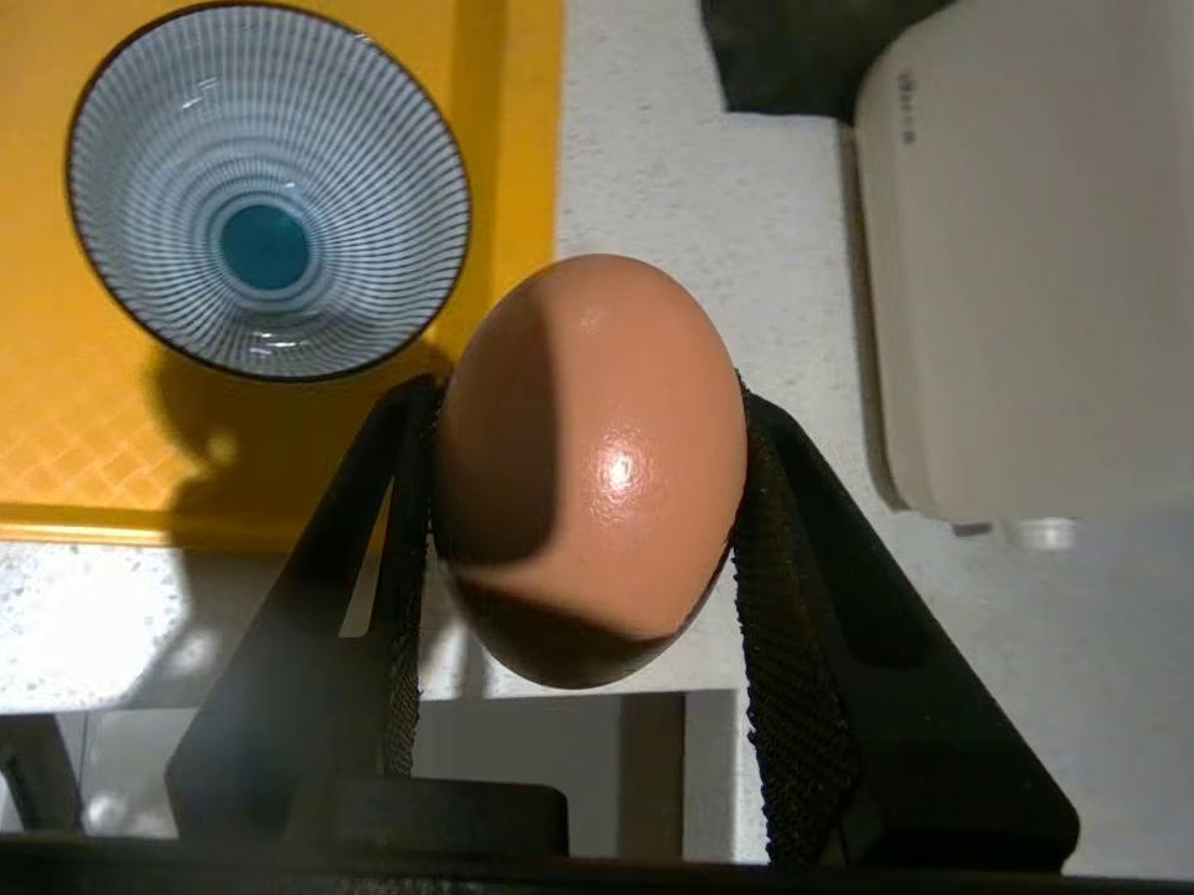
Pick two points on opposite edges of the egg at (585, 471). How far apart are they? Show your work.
True size ≈ 4.4 cm
Edge pixels: (437, 465), (745, 478)
Apparent size = √((745 − 437)² + (478 − 465)²) = 308 px
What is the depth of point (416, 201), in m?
0.25
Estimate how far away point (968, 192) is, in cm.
32.5
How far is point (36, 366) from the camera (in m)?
0.24
